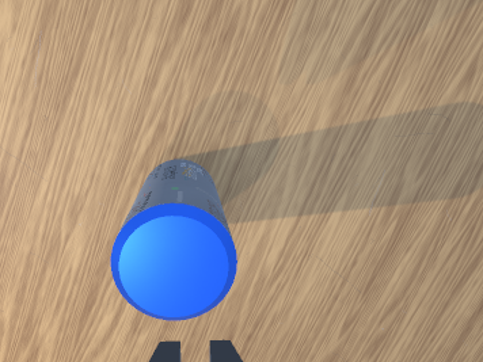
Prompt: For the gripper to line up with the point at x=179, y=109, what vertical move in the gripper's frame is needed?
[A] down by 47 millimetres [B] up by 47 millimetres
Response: [B] up by 47 millimetres

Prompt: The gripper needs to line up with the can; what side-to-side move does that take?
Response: left by 7 millimetres

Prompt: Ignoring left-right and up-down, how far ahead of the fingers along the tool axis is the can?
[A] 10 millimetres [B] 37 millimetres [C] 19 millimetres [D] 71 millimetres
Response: [D] 71 millimetres

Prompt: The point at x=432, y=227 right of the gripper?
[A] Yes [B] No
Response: [A] Yes

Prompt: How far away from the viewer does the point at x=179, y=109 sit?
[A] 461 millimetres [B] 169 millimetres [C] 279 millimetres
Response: [C] 279 millimetres

